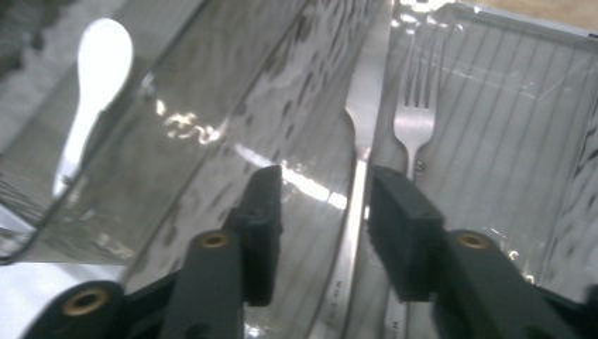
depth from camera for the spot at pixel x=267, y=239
0.074 m

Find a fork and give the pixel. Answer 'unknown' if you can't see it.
x=415, y=115

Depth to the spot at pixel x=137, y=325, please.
0.062 m

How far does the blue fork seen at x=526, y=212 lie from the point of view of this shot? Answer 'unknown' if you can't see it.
unknown

